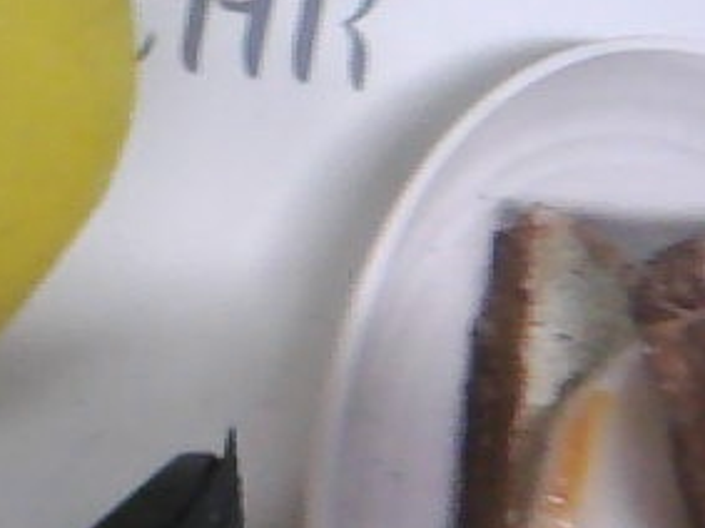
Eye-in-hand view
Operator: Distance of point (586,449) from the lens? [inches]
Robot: about 7.8 in
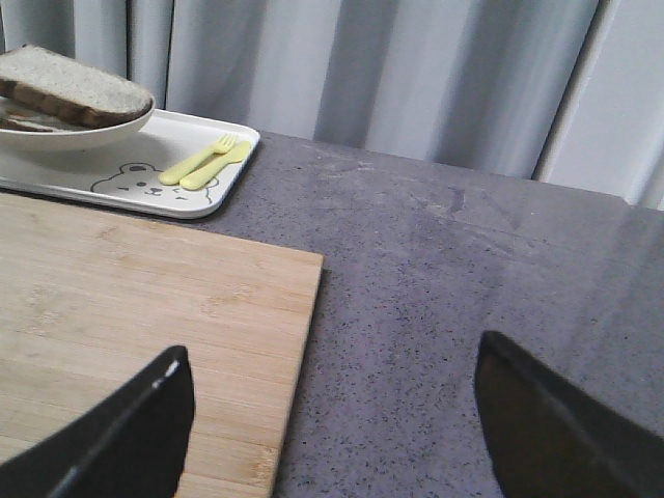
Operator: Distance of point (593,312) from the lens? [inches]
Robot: about 18.1 in
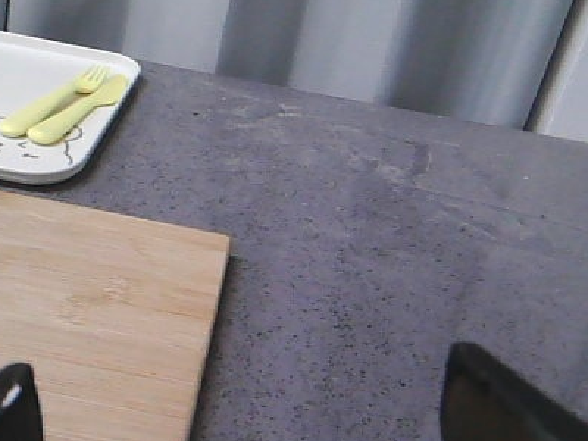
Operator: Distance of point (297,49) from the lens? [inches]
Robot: about 29.8 in
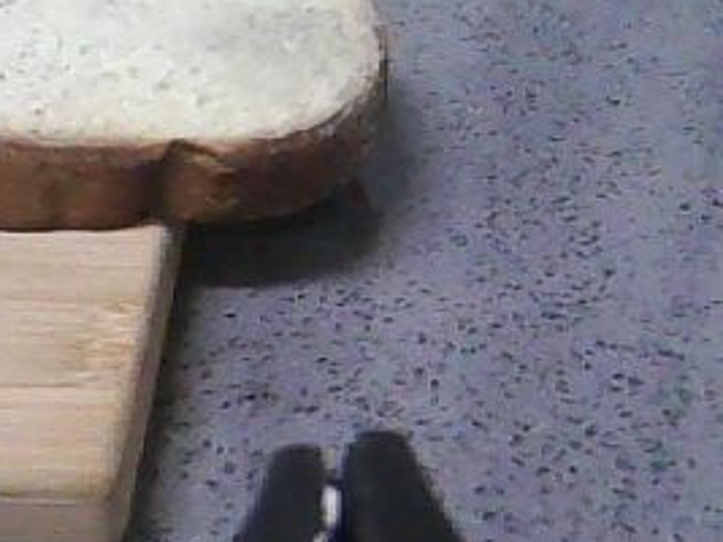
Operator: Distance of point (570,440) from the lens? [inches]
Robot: about 9.1 in
